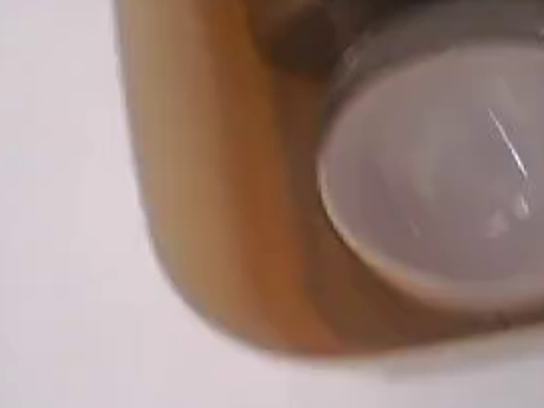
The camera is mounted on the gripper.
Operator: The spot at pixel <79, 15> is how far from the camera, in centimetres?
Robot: Around 46.8 cm.
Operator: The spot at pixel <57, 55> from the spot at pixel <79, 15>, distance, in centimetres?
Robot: Around 2.2 cm.
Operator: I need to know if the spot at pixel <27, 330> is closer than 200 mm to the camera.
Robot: No.
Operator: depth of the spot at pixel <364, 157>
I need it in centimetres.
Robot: Around 31.4 cm.
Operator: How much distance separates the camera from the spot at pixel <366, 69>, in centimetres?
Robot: Around 32.4 cm.
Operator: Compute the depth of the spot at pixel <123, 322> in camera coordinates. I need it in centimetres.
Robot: Around 42.0 cm.
